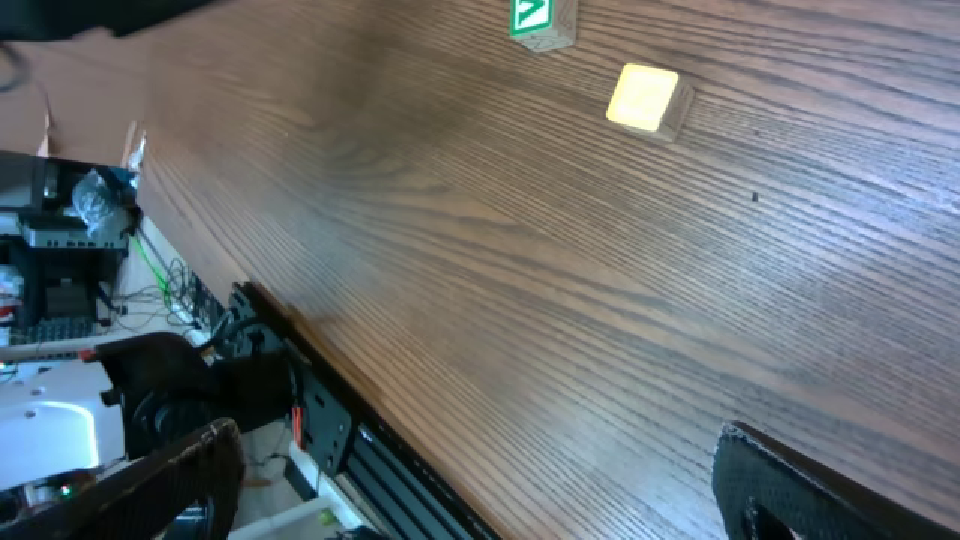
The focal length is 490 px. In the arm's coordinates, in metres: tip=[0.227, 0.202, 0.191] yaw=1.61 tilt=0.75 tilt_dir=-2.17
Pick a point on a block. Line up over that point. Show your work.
Block: pixel (651, 98)
Going straight down, the gripper lands at: (707, 332)
Error right in the picture ~ -0.020 m
Error up in the picture ~ 0.119 m
Picture right, in the arm's axes = (cos(yaw), sin(yaw)) = (cos(1.61), sin(1.61)) = (-0.039, 0.999)
Picture up, in the arm's axes = (-sin(yaw), cos(yaw)) = (-0.999, -0.039)
Move = error right * picture right + error up * picture up = -0.020 * (-0.039, 0.999) + 0.119 * (-0.999, -0.039) = (-0.118, -0.025) m
New position = tip + move = (0.227, 0.202) + (-0.118, -0.025) = (0.109, 0.177) m
Distance to move = sqrt((-0.118)**2 + (-0.025)**2) = 0.121 m
Already lined up (within 0.02 m)? 0.121 >= 0.02, so no
